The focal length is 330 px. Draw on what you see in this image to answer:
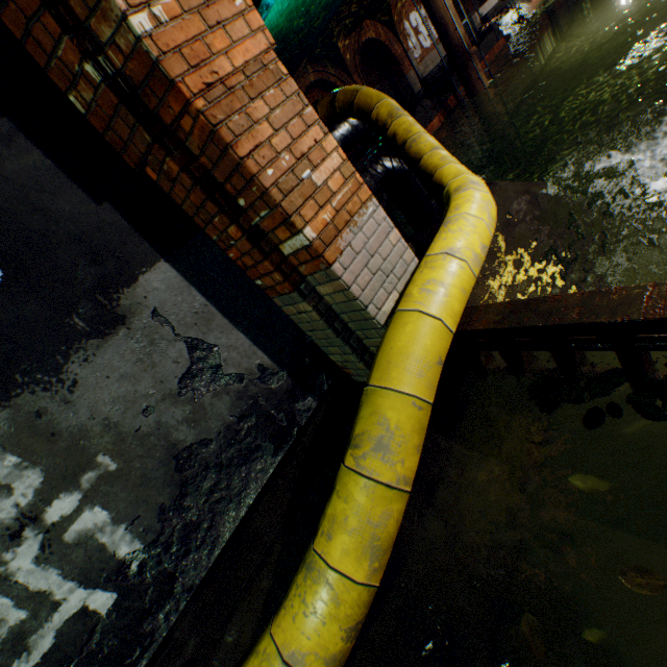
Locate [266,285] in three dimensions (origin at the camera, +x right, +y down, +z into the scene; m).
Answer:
(-0.48, -0.35, 2.38)

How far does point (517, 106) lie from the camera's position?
20.9 m

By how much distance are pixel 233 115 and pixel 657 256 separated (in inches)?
122

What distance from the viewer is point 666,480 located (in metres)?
1.62

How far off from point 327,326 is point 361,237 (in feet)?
2.15

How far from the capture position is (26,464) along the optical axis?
5.68ft

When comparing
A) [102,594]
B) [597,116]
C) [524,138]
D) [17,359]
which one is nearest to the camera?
[17,359]

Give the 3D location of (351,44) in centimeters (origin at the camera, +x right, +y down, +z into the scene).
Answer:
(83, -1324, 1527)

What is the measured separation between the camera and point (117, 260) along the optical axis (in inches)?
78.2

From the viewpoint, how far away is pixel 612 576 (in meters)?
1.52

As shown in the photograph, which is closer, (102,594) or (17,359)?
(17,359)

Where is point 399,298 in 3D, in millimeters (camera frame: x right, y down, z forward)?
(477, -252, 2406)

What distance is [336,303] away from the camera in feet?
7.79

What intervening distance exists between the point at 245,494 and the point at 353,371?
1.22m

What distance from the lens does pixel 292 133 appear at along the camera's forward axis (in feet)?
6.41

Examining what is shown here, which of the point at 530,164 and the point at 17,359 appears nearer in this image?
the point at 17,359

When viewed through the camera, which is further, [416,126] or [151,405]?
[416,126]

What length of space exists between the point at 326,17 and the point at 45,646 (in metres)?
14.1

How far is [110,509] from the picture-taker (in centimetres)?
194

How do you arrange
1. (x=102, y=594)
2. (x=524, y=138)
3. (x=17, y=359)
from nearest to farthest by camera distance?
(x=17, y=359)
(x=102, y=594)
(x=524, y=138)

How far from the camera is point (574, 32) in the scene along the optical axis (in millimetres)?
25859

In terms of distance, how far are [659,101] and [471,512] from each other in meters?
19.0

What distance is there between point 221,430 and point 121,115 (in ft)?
6.32
